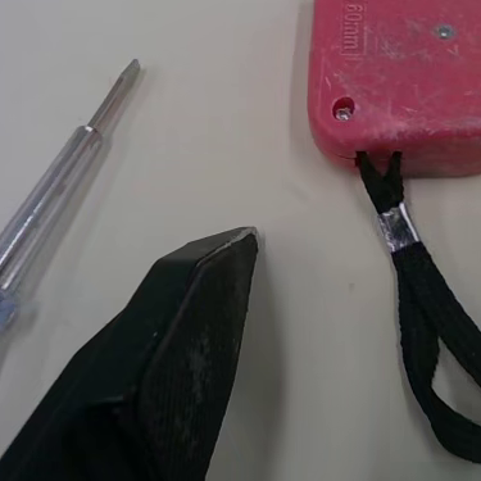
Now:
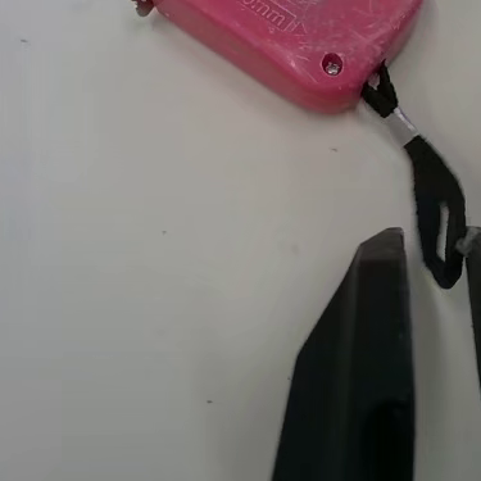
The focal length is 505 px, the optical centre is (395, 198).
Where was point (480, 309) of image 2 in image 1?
on the gripper
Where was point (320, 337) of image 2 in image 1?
on the gripper
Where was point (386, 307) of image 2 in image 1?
on the gripper
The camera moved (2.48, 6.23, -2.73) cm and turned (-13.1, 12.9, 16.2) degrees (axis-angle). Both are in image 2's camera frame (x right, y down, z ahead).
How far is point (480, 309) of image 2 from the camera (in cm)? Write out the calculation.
Match in image 1: it moves with the camera, so can't triangulate
Estimated depth: about 8.5 cm
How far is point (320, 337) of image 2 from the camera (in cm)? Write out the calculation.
Match in image 1: it moves with the camera, so can't triangulate
Estimated depth: about 7.0 cm
